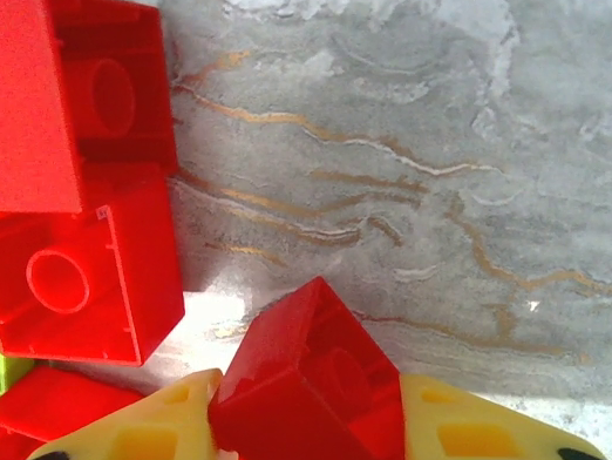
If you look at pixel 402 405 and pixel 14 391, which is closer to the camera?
pixel 402 405

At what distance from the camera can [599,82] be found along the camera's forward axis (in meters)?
0.076

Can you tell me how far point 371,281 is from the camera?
0.096 m

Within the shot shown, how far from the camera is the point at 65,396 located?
10.8 centimetres

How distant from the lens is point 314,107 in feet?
0.285

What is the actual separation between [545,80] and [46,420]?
12.2 centimetres

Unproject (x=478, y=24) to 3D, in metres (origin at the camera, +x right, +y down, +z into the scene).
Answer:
(0.029, -0.035, 0.077)

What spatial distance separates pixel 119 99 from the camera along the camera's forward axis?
7.9cm

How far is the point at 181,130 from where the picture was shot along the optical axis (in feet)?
0.307

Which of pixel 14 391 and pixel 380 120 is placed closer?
pixel 380 120

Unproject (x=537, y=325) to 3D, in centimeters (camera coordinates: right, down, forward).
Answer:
(4.7, 1.9, 9.3)

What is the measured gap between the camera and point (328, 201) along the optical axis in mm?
92

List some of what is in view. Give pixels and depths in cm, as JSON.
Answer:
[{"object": "small red lego", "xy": [299, 385], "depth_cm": 6.9}]

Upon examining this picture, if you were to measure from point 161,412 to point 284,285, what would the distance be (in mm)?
36

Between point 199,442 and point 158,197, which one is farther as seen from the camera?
point 158,197

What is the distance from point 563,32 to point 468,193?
0.031 meters

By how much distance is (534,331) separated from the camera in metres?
0.093

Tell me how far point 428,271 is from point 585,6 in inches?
2.09
